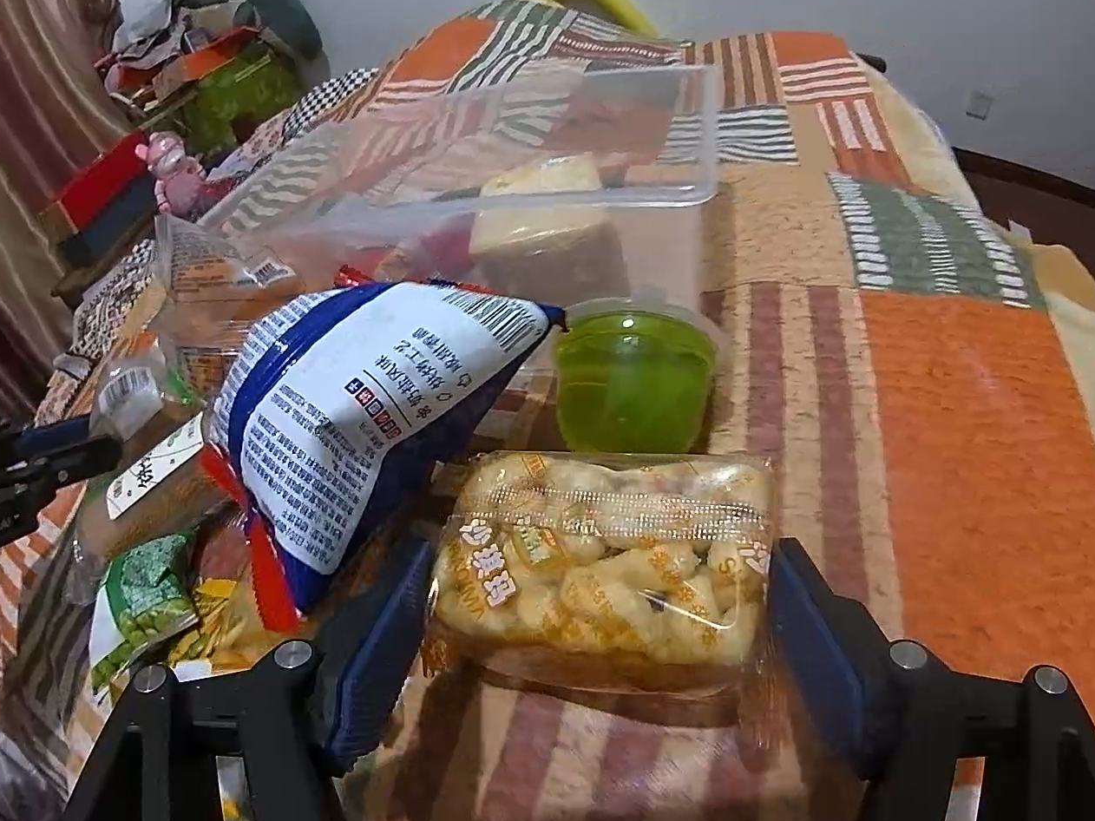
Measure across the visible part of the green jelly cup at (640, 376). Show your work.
Real size ≈ 4.7 cm
Endpoints: (556, 374), (714, 378)
Size in the image = sqrt((714 - 556)^2 + (378 - 374)^2) = 158 px
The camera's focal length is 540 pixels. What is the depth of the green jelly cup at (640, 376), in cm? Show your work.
Depth = focal length * real size / size in the image = 540 * 4.7 / 158 = 16.1 cm
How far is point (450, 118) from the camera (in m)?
0.266
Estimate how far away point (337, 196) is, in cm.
31.1
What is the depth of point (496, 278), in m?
0.166
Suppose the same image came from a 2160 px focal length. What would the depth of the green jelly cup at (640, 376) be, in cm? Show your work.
Depth = focal length * real size / size in the image = 2160 * 4.7 / 158 = 64.3 cm
